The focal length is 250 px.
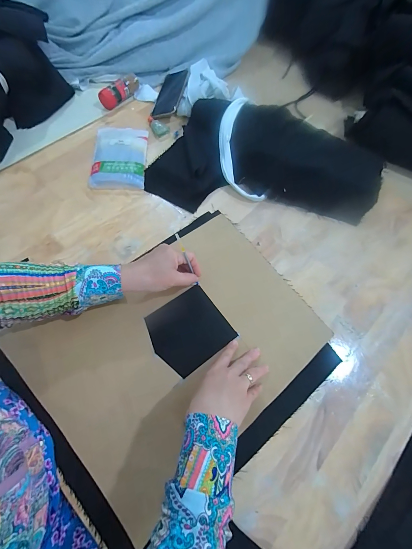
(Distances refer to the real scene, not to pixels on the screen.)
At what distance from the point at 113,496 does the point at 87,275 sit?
0.933ft

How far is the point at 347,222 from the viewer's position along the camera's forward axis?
0.52 m

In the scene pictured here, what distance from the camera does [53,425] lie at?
0.35 metres

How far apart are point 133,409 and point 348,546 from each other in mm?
321

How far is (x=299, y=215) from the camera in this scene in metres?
0.52

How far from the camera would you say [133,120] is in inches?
24.34

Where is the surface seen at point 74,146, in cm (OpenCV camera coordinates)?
(-30.2, -29.5, 58.2)

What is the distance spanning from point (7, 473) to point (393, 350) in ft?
1.74

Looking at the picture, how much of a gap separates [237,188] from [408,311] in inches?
15.47

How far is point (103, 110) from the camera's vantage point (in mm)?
634

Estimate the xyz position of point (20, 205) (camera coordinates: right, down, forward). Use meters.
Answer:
(-0.374, -0.140, 0.508)

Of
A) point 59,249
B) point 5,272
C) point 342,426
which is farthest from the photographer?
point 59,249

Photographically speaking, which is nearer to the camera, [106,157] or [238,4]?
[106,157]

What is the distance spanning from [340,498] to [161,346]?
320 mm

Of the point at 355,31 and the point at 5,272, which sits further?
the point at 355,31

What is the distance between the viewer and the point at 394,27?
1.899 feet

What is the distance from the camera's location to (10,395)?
1.139 ft

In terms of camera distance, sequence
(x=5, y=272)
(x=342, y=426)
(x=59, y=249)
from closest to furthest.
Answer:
1. (x=5, y=272)
2. (x=342, y=426)
3. (x=59, y=249)

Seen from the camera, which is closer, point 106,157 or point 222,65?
point 106,157

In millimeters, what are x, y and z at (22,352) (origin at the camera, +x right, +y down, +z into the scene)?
(-285, 121, 391)

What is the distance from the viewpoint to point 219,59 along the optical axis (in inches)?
27.15

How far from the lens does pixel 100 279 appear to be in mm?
355

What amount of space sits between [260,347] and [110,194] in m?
0.42
